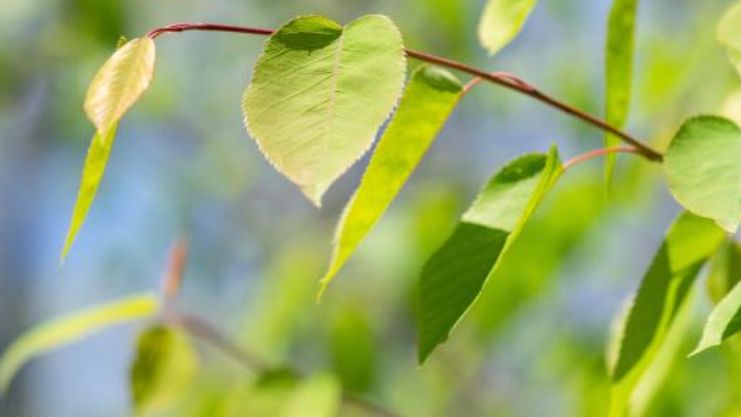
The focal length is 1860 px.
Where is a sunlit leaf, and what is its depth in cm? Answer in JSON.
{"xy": [622, 51], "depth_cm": 46.2}
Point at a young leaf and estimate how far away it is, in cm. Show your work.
Location: (397, 157)
Endpoints: (322, 289), (445, 74)
Span in pixels = sqrt((445 - 322)^2 + (289 - 74)^2) = 248 px
Real span ≈ 5.3 cm
Depth = focal length * real span / span in pixels = 1860 * 5.3 / 248 = 39.8 cm
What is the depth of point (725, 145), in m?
0.400
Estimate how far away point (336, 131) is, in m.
0.357
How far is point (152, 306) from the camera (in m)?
0.566
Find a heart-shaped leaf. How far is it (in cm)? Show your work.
Location: (323, 95)
Endpoints: (279, 168), (374, 15)
Span in pixels = sqrt((374 - 279)^2 + (168 - 15)^2) = 180 px
Real span ≈ 3.5 cm
Depth = focal length * real span / span in pixels = 1860 * 3.5 / 180 = 36.2 cm
